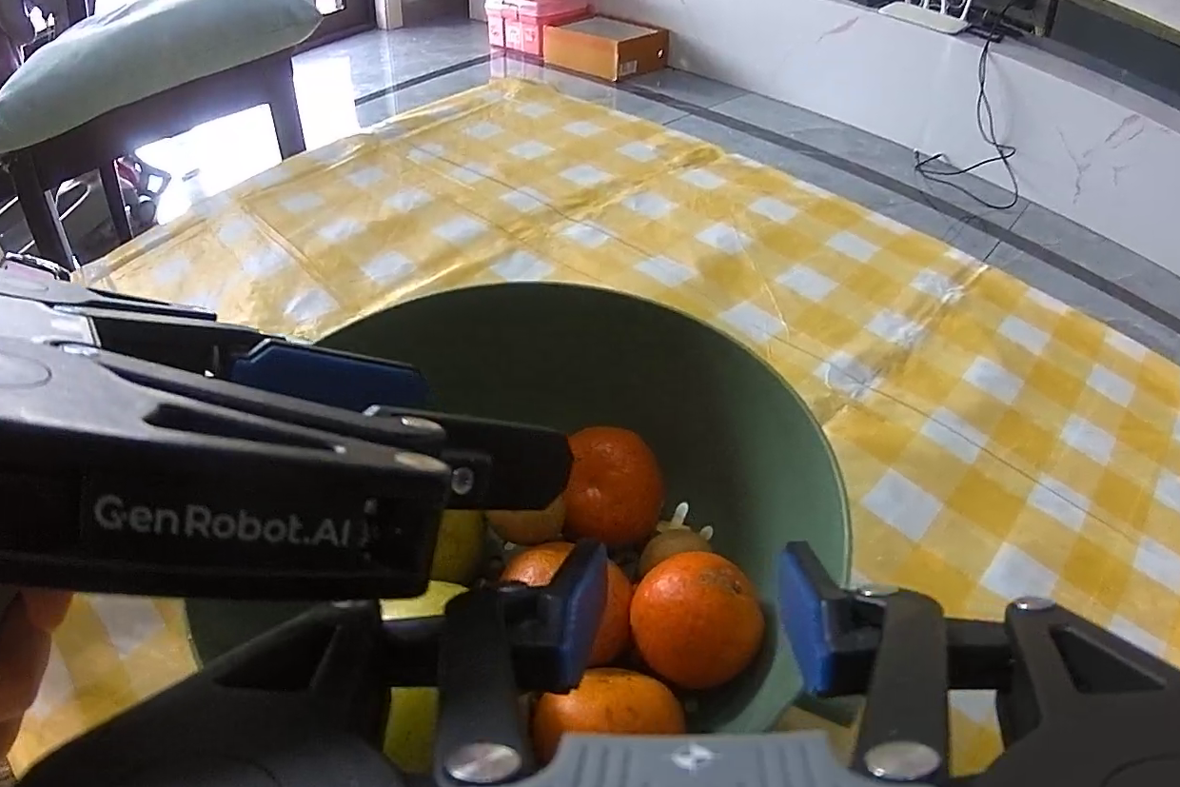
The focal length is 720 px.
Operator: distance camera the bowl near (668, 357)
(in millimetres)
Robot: 262
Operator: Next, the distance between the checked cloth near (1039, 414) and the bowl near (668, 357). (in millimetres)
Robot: 216
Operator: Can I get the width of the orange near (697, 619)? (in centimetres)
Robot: 4.2
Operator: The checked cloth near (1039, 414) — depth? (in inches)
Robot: 13.8
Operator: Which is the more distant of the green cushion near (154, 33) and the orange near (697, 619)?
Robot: green cushion
